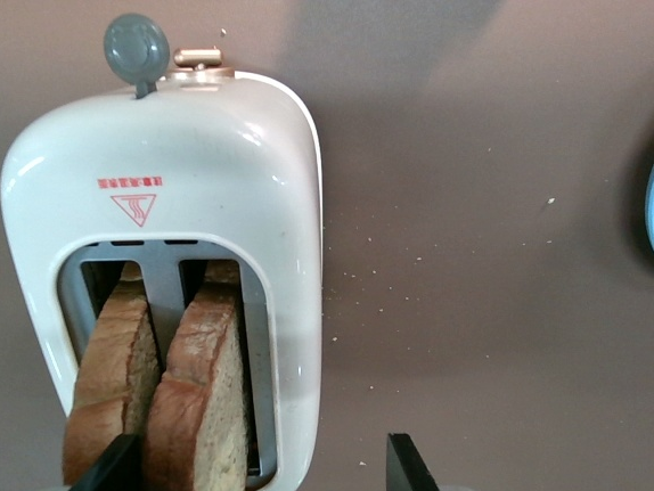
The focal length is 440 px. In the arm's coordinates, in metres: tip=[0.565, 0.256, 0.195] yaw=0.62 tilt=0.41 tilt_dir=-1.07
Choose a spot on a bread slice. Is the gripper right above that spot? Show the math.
Bread slice: at (194, 452)
Spot straight below the gripper: (274, 375)
Offset right in the image ≈ -0.021 m
Offset up in the image ≈ 0.015 m (measured in the arm's xy plane; from this camera angle, the point appears below the landing spot)
Image right, in the arm's axes = (cos(yaw), sin(yaw)) = (cos(0.62), sin(0.62)) = (0.814, 0.581)
Image up, in the arm's axes = (-sin(yaw), cos(yaw)) = (-0.581, 0.814)
Move = offset right × image right + offset up × image up = -0.021 × (0.814, 0.581) + 0.015 × (-0.581, 0.814) = (-0.026, 0.000) m
New position = tip + move = (0.565, 0.256) + (-0.026, 0.000) = (0.539, 0.256) m
Length of the move = √((-0.026)² + 0.000²) = 0.026 m
Lined up (within 0.02 m)? 0.026 ≥ 0.02, so no
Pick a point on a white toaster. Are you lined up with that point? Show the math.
White toaster: at (184, 176)
Spot straight below the gripper: (274, 375)
Offset right in the image ≈ -0.029 m
Offset up in the image ≈ 0.090 m
Image right, in the arm's axes = (cos(yaw), sin(yaw)) = (cos(0.62), sin(0.62)) = (0.814, 0.581)
Image up, in the arm's axes = (-sin(yaw), cos(yaw)) = (-0.581, 0.814)
Move = offset right × image right + offset up × image up = -0.029 × (0.814, 0.581) + 0.090 × (-0.581, 0.814) = (-0.076, 0.056) m
New position = tip + move = (0.565, 0.256) + (-0.076, 0.056) = (0.489, 0.312) m
Length of the move = √((-0.076)² + 0.056²) = 0.094 m
Lined up (within 0.02 m)? 0.094 ≥ 0.02, so no
